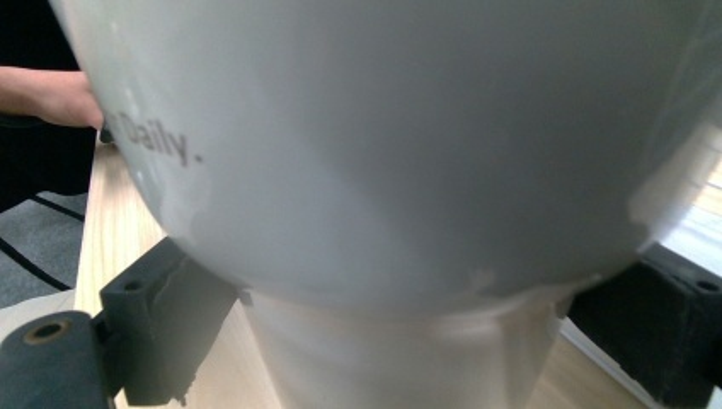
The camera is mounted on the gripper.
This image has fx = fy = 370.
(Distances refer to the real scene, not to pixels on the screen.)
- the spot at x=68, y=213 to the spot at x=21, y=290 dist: 0.4 m
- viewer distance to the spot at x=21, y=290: 1.2 m
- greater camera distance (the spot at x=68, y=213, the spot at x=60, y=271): the spot at x=68, y=213
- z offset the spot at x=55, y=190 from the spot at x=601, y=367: 1.2 m
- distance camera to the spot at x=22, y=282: 1.3 m
